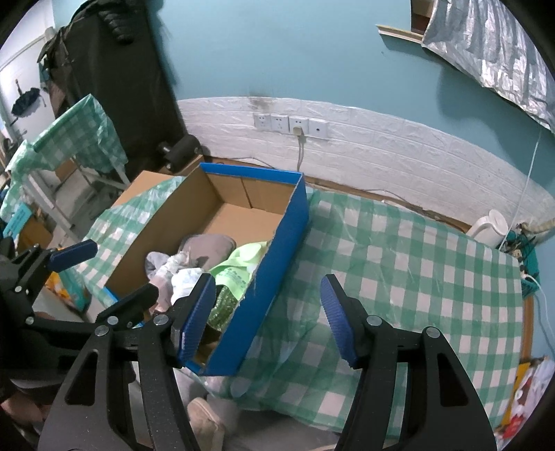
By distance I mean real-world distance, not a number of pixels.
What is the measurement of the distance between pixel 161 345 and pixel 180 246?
13.84 inches

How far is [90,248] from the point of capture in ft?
0.489

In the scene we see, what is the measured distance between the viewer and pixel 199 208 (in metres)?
0.438

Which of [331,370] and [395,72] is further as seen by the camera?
[395,72]

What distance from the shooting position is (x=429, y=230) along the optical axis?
0.344 m

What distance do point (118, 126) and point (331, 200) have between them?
3.141 feet

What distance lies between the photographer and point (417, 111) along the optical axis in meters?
0.512

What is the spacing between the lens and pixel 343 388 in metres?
0.224

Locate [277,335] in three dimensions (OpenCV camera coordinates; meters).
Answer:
(0.013, 0.161, 0.283)

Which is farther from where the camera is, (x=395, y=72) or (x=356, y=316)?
(x=395, y=72)

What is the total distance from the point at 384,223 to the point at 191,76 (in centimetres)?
102.6

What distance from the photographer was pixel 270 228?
410 millimetres

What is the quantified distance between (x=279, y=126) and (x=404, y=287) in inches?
30.84

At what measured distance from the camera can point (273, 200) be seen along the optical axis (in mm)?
396

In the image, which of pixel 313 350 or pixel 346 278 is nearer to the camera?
pixel 313 350

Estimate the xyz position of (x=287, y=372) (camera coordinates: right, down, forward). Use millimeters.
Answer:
(26, 208, 250)

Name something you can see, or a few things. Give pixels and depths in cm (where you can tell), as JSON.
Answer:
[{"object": "white kettle", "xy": [491, 226]}, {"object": "green-and-white checked tablecloth", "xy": [399, 264], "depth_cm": 33.6}]

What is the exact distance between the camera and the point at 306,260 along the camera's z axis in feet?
1.153
